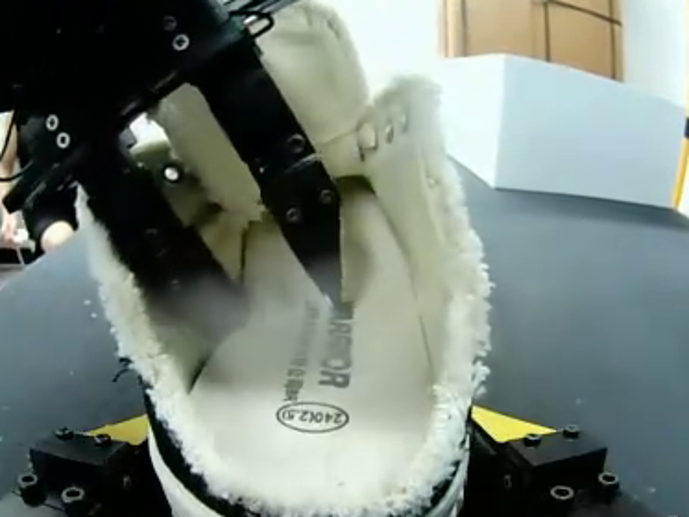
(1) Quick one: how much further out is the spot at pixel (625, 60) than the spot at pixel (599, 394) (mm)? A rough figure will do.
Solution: 1054
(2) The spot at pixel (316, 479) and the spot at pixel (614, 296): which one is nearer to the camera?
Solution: spot at pixel (316, 479)
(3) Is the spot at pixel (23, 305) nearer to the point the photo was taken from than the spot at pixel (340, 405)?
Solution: No
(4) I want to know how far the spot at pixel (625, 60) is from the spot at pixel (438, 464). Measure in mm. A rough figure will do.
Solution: 1853
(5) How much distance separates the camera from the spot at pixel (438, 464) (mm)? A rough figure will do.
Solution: 65
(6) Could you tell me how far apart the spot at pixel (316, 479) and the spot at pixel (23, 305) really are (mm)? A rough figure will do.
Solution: 213
